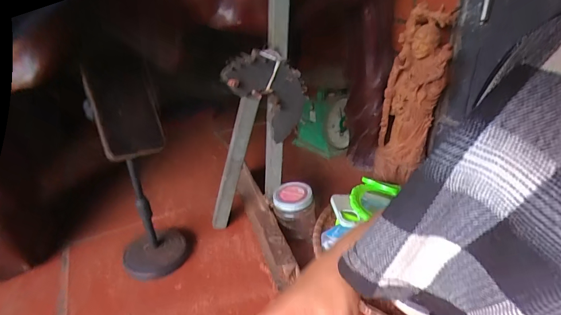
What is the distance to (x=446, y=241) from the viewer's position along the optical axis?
0.564 ft

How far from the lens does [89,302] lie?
524 millimetres

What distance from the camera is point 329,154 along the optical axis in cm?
89.9

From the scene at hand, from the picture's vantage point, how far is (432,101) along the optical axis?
0.648 metres

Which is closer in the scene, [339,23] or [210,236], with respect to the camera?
[210,236]

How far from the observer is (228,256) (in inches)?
23.82

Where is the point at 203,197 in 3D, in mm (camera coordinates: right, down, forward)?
(-167, 87, 753)

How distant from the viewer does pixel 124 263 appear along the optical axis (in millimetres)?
581

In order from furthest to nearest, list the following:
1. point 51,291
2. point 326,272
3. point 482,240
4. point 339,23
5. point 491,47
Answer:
point 339,23, point 491,47, point 51,291, point 326,272, point 482,240

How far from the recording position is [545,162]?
0.133 metres

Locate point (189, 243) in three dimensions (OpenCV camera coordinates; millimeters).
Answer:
(-164, 153, 618)

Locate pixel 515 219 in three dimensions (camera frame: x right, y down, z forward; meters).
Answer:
(0.099, 0.026, 0.146)

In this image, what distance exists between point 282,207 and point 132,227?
0.296m

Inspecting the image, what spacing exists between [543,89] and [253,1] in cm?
46.4

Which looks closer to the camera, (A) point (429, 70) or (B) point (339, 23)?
(A) point (429, 70)

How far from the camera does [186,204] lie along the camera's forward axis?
741 mm

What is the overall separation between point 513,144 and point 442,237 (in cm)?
5.5

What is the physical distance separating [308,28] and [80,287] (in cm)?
65.0

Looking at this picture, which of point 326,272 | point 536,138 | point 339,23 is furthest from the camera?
point 339,23

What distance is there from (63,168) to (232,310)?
44.0 centimetres

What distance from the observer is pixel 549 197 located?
13.3cm

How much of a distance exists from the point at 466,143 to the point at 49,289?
0.629m
